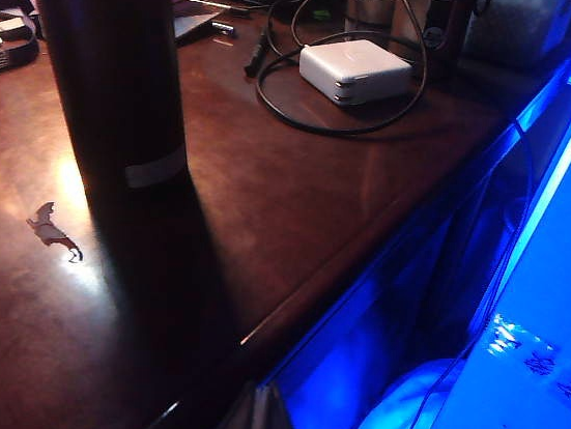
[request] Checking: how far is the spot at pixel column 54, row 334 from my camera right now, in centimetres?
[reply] The spot at pixel column 54, row 334 sits about 22 cm away.
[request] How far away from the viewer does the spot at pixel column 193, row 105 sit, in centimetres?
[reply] It's about 40 cm away.
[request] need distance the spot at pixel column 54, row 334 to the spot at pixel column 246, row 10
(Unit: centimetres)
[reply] roughly 49 cm
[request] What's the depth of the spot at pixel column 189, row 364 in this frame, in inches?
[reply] Roughly 8 in from the viewpoint.
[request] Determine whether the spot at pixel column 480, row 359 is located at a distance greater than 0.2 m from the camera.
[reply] yep
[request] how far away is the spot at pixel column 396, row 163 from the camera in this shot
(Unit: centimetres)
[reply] I'd say 35 cm.
